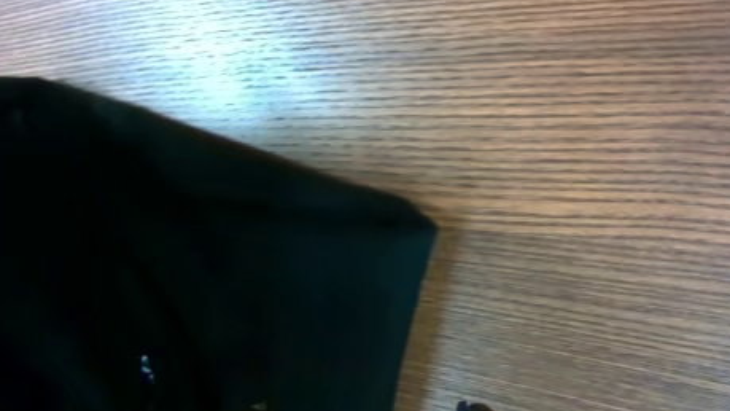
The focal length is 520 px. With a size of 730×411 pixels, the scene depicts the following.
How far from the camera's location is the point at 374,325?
180 millimetres

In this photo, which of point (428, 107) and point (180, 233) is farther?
point (180, 233)

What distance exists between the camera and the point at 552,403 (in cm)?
16.4

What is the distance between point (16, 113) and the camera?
230 millimetres

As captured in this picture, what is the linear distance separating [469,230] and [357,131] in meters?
0.051

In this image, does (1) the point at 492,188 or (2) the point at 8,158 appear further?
(2) the point at 8,158

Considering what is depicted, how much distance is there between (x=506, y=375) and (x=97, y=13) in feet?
0.703

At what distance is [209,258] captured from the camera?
20.4 cm

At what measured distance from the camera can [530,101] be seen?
0.156 meters

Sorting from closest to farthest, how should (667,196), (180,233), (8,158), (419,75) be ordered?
1. (667,196)
2. (419,75)
3. (180,233)
4. (8,158)

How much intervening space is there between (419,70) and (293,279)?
8.6 centimetres

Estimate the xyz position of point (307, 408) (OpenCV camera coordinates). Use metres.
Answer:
(-0.022, 0.078, 0.195)

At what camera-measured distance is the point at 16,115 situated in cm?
22.9

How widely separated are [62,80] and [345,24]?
0.456 ft

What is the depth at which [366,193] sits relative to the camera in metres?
0.180

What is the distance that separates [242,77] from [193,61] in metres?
0.023

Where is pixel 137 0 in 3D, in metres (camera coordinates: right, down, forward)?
(-0.090, -0.081, 0.209)

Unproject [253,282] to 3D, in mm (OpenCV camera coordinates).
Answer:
(-43, 30, 198)

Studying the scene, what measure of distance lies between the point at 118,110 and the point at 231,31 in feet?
0.209

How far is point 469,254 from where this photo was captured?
169 millimetres

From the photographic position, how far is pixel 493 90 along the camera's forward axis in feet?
0.525

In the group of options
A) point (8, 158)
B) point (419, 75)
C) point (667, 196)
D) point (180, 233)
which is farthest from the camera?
point (8, 158)

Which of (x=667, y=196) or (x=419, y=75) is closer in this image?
(x=667, y=196)
